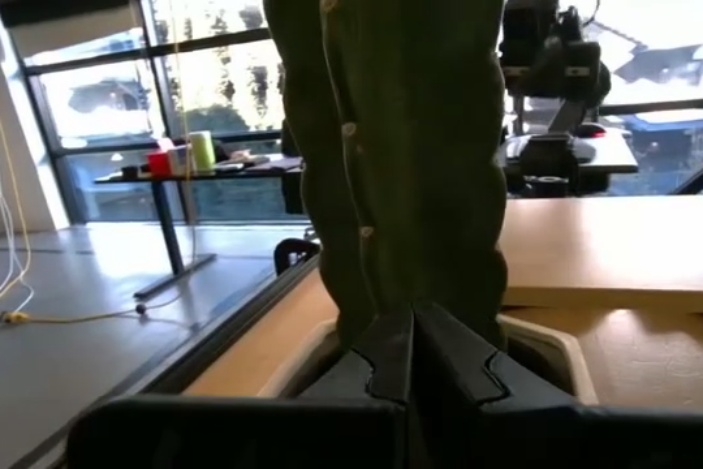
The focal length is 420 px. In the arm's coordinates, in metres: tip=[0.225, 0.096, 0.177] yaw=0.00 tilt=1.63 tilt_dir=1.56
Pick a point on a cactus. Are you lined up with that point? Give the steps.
Cactus: at (397, 155)
Spot straight below the gripper: below the image
Offset right in the image ≈ 0.002 m
Offset up in the image ≈ 0.018 m
Image right, in the arm's axes = (cos(yaw), sin(yaw)) = (cos(0.00), sin(0.00)) = (1.000, 0.000)
Image up, in the arm's axes = (-sin(yaw), cos(yaw)) = (0.000, 1.000)
Move = offset right × image right + offset up × image up = 0.002 × (1.000, 0.000) + 0.018 × (0.000, 1.000) = (0.002, 0.018) m
Target = tip + move = (0.225, 0.096) + (0.002, 0.018) = (0.227, 0.114) m
Distance to move = √(0.002² + 0.018²) = 0.018 m
Lined up (within 0.02 m)? 0.018 < 0.02, so yes
